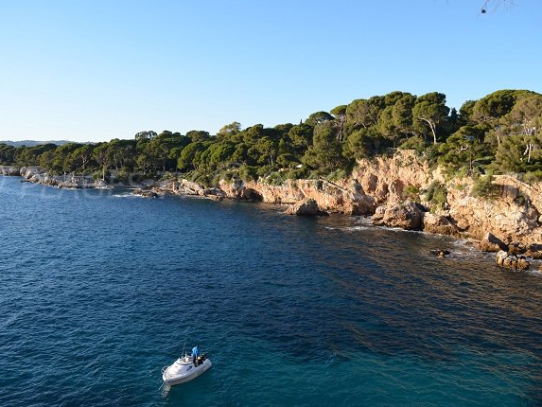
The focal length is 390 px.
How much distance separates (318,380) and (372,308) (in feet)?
47.1

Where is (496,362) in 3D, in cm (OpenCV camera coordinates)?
(1734, 1223, 3039)

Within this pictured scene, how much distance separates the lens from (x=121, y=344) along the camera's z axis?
103 feet

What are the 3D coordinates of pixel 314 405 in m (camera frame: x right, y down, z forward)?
(2.77, 12.95, 24.89)

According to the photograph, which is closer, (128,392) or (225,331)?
(128,392)

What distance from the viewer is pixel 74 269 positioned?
49692mm

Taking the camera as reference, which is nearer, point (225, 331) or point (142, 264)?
point (225, 331)

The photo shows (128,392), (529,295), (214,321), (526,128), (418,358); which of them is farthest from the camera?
(526,128)

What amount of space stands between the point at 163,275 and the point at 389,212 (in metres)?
48.8

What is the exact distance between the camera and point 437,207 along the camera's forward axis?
76.2 meters

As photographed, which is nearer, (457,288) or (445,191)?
(457,288)

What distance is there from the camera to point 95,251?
192 ft

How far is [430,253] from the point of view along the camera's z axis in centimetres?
5994

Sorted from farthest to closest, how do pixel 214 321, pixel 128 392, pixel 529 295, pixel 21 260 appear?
pixel 21 260 → pixel 529 295 → pixel 214 321 → pixel 128 392

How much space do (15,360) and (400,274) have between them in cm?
4199

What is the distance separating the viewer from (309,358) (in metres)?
30.4

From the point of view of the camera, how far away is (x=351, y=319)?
1468 inches

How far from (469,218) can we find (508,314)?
35.5 meters

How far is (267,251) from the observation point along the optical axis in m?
60.9

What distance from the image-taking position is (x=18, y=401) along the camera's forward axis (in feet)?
79.9

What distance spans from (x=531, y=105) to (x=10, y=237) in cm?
9572

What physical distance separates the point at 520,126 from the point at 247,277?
200ft

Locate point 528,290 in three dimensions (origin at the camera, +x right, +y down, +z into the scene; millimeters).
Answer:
(29358, 9902, 45151)
